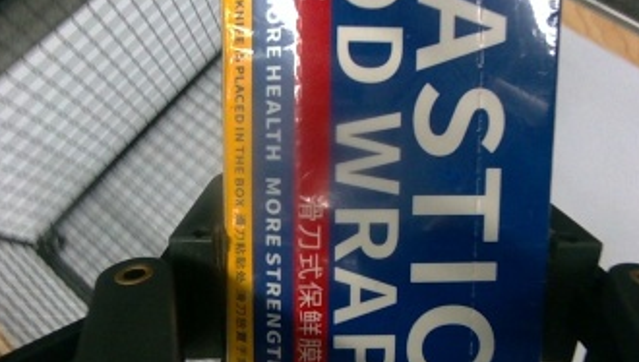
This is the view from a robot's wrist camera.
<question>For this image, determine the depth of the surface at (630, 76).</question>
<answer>0.351 m</answer>
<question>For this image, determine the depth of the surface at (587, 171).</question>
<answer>0.328 m</answer>
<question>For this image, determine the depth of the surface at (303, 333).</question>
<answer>0.060 m</answer>
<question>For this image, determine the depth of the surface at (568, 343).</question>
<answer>0.065 m</answer>
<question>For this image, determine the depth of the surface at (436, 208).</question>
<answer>0.059 m</answer>
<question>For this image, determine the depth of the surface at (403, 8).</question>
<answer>0.055 m</answer>
